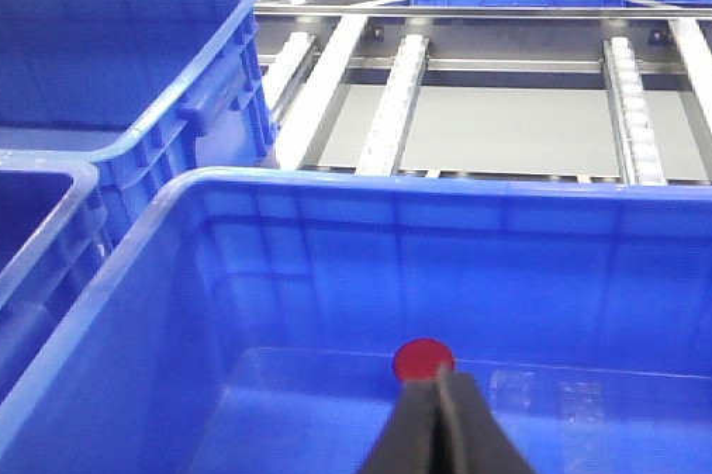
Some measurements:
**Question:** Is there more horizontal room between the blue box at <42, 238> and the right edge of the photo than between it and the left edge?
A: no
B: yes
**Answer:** B

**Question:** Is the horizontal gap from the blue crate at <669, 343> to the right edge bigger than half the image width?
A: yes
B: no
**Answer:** B

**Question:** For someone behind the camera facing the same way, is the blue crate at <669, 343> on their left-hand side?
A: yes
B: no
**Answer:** B

